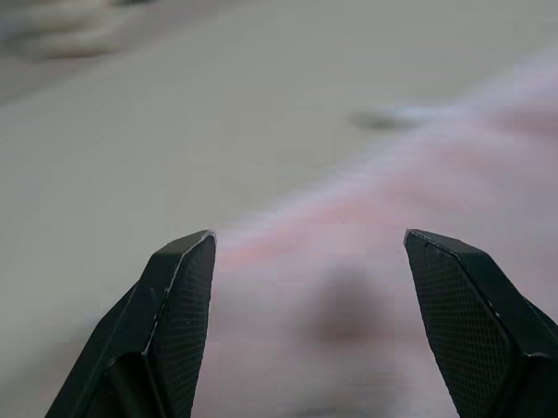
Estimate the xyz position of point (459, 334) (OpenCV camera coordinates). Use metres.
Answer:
(0.037, 0.026, 0.074)

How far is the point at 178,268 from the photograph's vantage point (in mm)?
72

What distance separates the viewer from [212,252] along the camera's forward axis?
100mm

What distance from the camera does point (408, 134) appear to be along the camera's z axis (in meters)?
0.20

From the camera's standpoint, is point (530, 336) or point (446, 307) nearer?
point (530, 336)

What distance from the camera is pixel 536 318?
62 millimetres

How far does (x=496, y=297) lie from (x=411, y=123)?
0.532 ft

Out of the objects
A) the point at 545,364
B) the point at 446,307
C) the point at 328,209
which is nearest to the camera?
the point at 545,364

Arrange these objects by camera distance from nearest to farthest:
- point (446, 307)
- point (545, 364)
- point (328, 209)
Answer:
point (545, 364)
point (446, 307)
point (328, 209)

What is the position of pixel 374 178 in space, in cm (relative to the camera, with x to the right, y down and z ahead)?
(4.8, -1.5, 18.3)

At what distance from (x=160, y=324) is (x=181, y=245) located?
2.5 cm

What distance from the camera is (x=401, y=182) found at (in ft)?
0.58

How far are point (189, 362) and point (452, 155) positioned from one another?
16.4 cm

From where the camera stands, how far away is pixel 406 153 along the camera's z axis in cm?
19.2

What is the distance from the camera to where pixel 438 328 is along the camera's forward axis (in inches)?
3.30

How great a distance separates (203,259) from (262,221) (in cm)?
8.1

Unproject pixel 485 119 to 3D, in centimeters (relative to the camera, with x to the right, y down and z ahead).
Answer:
(11.4, -5.0, 20.0)

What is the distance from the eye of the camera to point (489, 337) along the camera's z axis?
6.4 centimetres

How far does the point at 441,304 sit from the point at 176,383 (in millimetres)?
59

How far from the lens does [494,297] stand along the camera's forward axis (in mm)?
65

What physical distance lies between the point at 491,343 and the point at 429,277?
2.7 cm

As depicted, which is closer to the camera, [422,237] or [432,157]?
[422,237]

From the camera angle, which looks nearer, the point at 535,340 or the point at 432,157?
the point at 535,340
